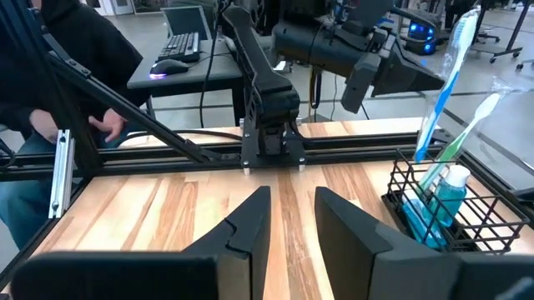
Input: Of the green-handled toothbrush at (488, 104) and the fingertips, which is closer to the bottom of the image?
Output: the fingertips
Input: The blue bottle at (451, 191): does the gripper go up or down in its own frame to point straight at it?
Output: down
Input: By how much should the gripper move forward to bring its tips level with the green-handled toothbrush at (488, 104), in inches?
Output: 8.6
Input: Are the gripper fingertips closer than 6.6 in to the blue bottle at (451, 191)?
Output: no
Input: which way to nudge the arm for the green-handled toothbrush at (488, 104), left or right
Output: right
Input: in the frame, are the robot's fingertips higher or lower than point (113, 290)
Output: higher
